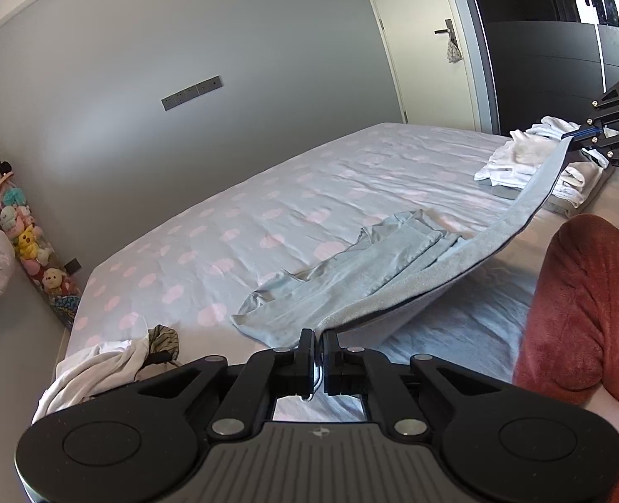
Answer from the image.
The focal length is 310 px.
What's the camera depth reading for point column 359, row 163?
about 1.14 m
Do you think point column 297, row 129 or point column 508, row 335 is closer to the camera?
point column 508, row 335
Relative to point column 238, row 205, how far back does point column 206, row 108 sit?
about 0.74 m
